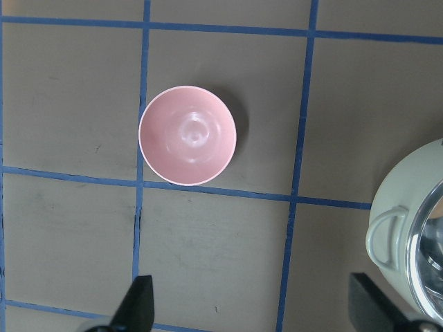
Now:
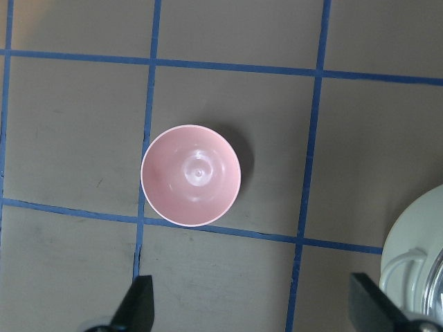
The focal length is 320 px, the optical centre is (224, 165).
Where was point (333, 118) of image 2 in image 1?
[325, 78]
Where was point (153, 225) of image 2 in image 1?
[152, 188]
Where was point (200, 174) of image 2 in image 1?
[196, 136]
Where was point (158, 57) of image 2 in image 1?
[151, 20]
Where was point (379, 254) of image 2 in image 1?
[368, 210]
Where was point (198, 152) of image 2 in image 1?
[194, 114]
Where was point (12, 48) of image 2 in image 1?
[4, 14]
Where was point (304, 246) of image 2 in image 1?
[298, 204]
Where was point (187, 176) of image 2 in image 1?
[184, 139]
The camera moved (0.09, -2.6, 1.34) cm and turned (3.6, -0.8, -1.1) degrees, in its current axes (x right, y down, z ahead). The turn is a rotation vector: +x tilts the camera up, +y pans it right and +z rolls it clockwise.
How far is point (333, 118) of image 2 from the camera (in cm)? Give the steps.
In image 1: (325, 78)
Lens distortion: small
Without the rotation = (325, 78) rotated by (-3.6, 0.8, 1.1) degrees = (330, 101)
Parallax in y = 101 - 118 = -17 px
Pixels from centre = 101 - 165 = -64 px
Depth = (focal length * move down - pixels from centre * move ahead) / parallax = (320 * (-2.6) - (-64) * 1.34) / (-17) = (-832 - (-85.76)) / (-17) = -746.24 / (-17) = 43.9 cm
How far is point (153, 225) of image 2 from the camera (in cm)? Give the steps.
In image 1: (152, 188)
Lens distortion: small
Without the rotation = (152, 188) rotated by (-3.6, 0.8, 1.1) degrees = (156, 207)
Parallax in y = 207 - 225 = -18 px
Pixels from centre = 207 - 165 = 42 px
Depth = (focal length * move down - pixels from centre * move ahead) / parallax = (320 * (-2.6) - 42 * 1.34) / (-18) = (-832 - 56.28) / (-18) = -888.28 / (-18) = 49.3 cm
